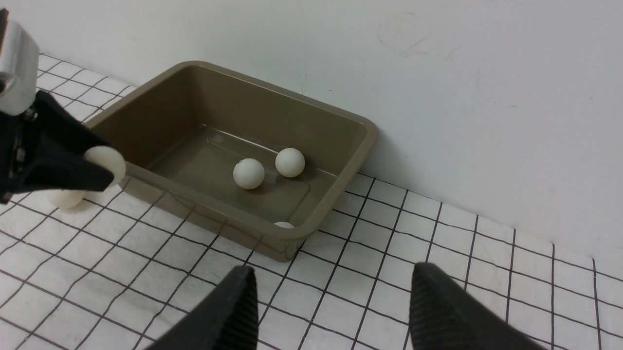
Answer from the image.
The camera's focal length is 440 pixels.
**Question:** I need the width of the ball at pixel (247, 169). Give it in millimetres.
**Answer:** 39

